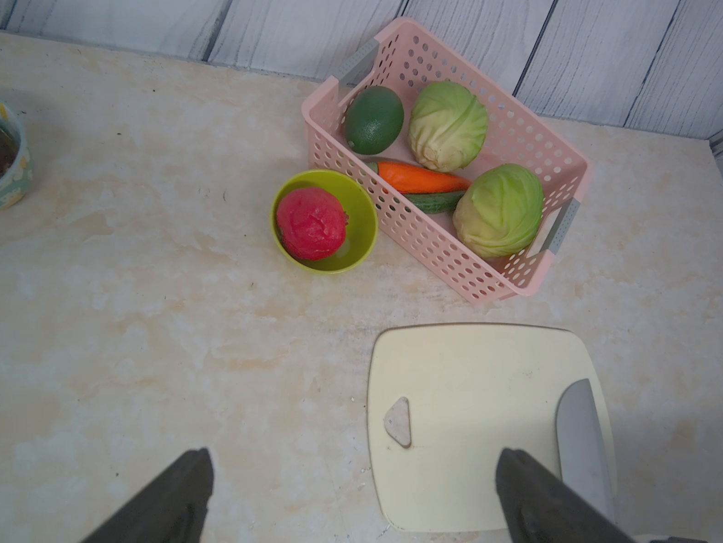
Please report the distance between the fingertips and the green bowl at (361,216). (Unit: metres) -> ~0.27 metres.
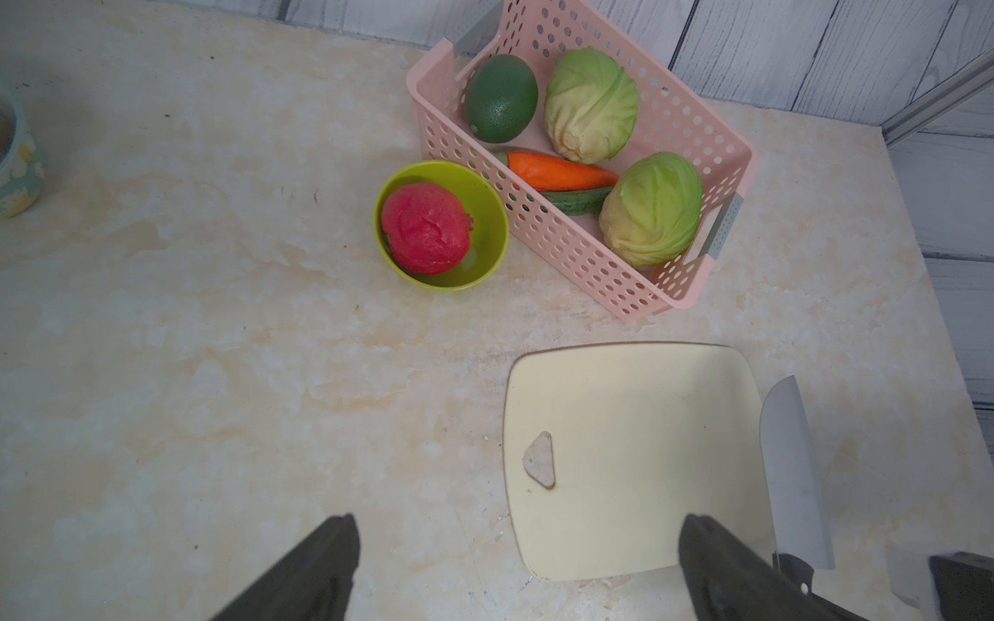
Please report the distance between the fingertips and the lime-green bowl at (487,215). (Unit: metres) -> ~0.26 metres.
